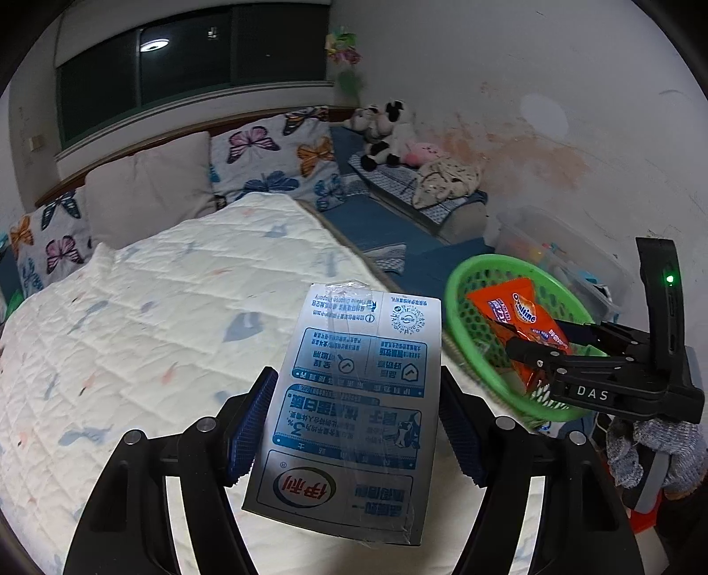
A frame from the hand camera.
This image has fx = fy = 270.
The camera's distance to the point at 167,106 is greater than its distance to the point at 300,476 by 98.4 cm.
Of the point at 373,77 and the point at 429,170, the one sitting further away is the point at 373,77.
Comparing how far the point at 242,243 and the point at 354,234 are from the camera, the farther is the point at 354,234.
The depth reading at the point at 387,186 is 112.3 cm.
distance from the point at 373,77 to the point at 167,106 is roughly 128.2 cm
